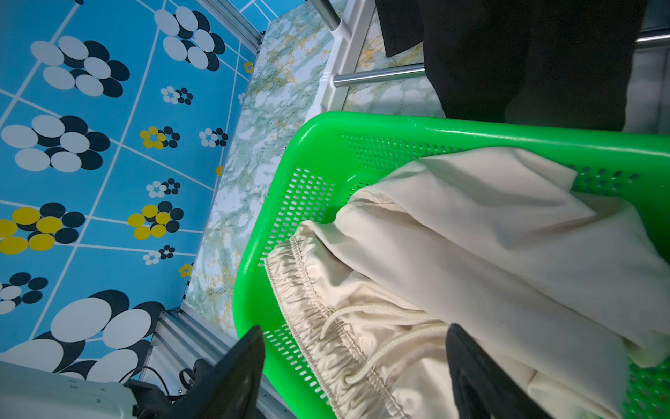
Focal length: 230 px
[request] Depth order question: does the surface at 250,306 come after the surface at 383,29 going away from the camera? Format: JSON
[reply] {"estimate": false}
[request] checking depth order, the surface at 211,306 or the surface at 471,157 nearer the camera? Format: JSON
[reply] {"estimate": "surface at 471,157"}
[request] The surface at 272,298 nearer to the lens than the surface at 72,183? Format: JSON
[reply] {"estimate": true}
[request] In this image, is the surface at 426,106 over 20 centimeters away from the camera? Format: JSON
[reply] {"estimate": true}
